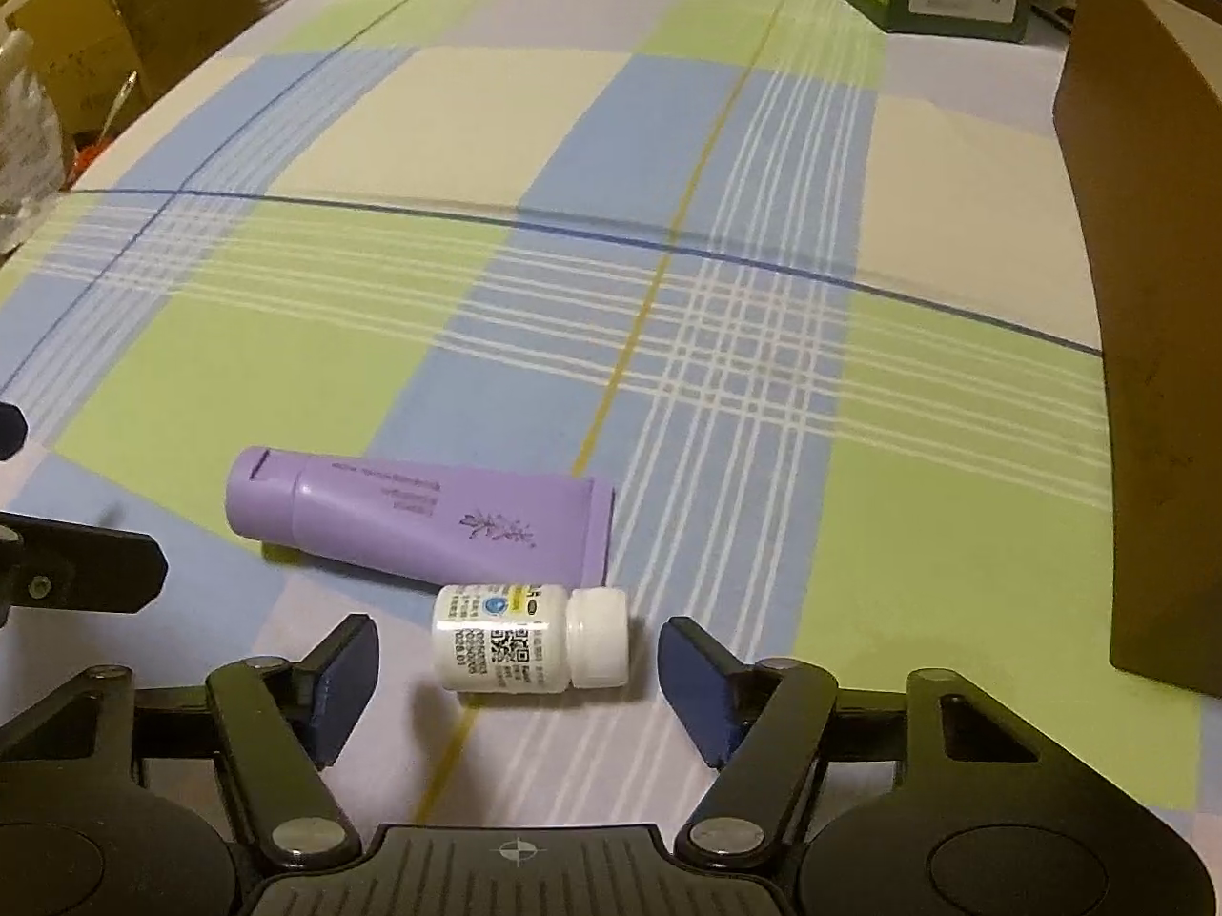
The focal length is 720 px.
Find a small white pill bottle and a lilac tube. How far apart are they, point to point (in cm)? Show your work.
Small white pill bottle: pixel (520, 636), depth ≈ 16.3 cm
Lilac tube: pixel (431, 524), depth ≈ 19.3 cm
Offset in the image plane ≈ 3.4 cm
Depth offset = 19.3 − 16.3 = 3.0 cm
Total distance = √(offset in the image plane² + depth offset²) = √(3.4² + 3.0²) = 4.5 cm
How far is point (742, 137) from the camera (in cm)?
30.9
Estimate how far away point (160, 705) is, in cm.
8.3
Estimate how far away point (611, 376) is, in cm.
23.9
